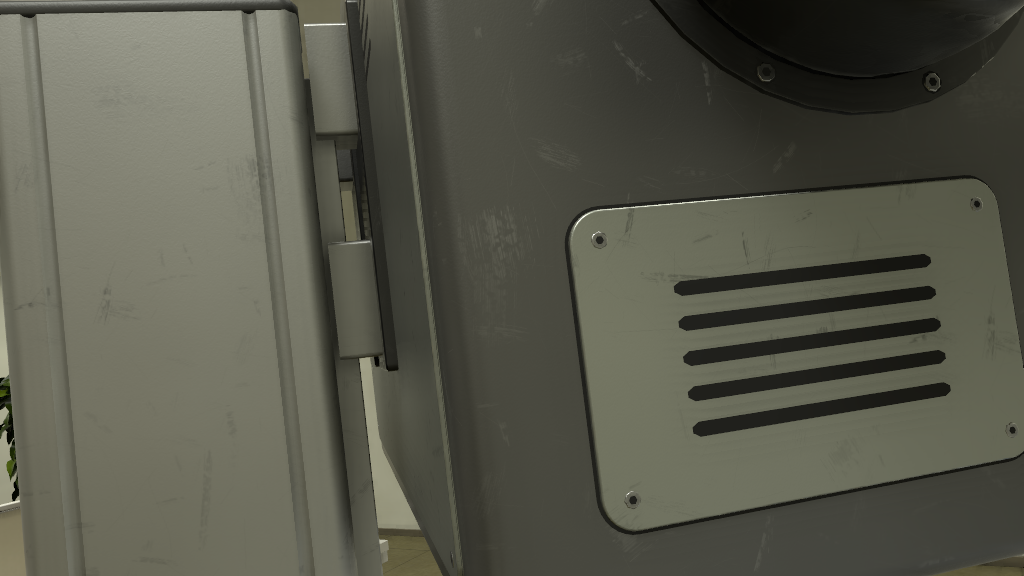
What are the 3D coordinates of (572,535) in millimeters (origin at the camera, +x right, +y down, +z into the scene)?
(13, 53, 163)

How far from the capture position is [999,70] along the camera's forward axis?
0.199 m

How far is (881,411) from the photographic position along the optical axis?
18.1cm

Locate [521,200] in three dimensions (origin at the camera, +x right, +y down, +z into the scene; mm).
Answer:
(2, -19, 166)

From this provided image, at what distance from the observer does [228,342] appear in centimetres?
23.2

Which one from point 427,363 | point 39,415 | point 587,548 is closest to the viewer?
point 587,548

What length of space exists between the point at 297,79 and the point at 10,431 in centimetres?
456.1

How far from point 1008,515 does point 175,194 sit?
0.811 ft

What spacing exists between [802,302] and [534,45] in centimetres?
8.7

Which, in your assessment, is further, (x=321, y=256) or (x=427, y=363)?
(x=321, y=256)

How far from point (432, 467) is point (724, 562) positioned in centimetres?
7.6

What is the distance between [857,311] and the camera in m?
0.182

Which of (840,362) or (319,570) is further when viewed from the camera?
(319,570)

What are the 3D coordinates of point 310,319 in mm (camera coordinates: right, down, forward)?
(-64, 10, 238)

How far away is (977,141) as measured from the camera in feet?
0.642

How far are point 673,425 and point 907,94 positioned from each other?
0.104 meters

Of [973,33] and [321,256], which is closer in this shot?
[973,33]

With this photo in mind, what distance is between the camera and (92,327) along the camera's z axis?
0.733 ft

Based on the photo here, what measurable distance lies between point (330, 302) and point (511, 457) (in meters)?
0.143

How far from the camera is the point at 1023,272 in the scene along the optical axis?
7.70 inches

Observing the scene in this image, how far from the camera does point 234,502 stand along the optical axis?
0.749 feet

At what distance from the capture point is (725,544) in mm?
171

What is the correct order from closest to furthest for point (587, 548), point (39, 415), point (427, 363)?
point (587, 548)
point (427, 363)
point (39, 415)
